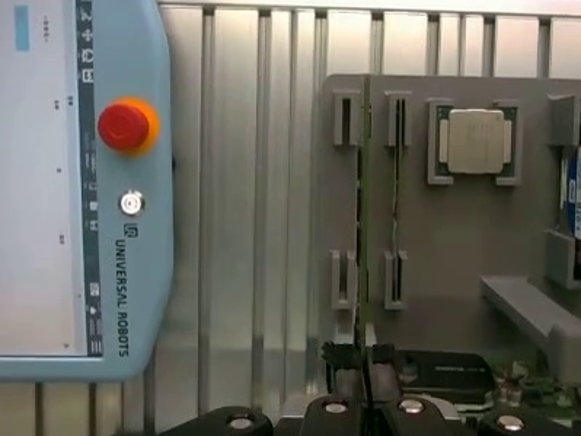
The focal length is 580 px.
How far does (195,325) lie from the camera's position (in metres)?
0.429

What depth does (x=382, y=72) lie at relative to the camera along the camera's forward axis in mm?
399

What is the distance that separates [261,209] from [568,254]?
0.211 meters

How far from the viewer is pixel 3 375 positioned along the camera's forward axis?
16.00 inches

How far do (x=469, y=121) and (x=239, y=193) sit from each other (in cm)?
16.9

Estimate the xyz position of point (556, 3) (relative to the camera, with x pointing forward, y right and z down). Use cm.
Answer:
(38.4, 18.9, -15.2)

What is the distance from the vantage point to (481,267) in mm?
402

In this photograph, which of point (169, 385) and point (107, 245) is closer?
point (107, 245)

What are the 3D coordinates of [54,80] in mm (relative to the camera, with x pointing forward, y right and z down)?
(379, -153, -89)

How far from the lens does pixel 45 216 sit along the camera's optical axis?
394 mm

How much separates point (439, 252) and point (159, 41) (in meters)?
0.237

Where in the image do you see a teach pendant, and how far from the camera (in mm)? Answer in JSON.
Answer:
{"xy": [3, 145], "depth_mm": 389}

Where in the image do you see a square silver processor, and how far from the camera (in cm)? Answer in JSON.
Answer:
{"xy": [478, 142], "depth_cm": 37.8}

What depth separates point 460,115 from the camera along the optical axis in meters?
0.377

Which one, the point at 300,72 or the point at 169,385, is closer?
the point at 300,72

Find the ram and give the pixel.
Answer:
[363, 322]

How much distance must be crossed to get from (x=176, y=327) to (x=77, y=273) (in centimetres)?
8.0

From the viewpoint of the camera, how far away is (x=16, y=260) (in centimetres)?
40.0

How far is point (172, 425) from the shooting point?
0.439 m
